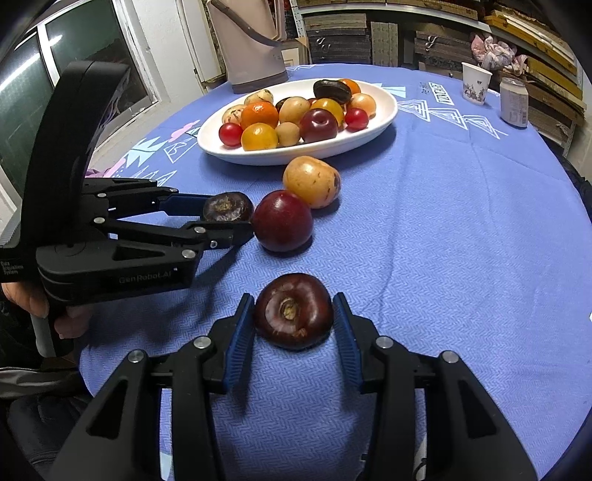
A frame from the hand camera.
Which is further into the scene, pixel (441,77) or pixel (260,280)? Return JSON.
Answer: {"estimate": "pixel (441,77)"}
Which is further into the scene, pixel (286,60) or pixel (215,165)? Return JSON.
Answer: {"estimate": "pixel (286,60)"}
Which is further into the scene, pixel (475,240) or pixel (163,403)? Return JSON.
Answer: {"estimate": "pixel (475,240)"}
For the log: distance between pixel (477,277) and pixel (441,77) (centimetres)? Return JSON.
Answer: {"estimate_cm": 65.2}
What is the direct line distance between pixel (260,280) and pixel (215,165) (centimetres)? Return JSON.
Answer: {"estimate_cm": 17.6}
